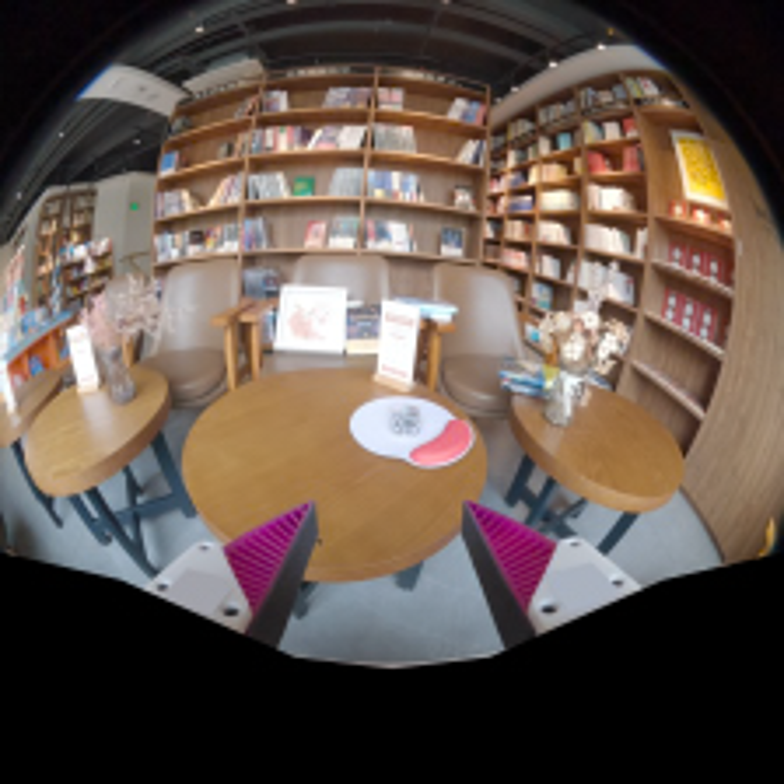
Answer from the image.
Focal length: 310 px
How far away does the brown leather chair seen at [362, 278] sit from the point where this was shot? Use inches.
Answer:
52.2 inches
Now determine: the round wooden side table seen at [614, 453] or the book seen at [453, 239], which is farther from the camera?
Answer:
the book
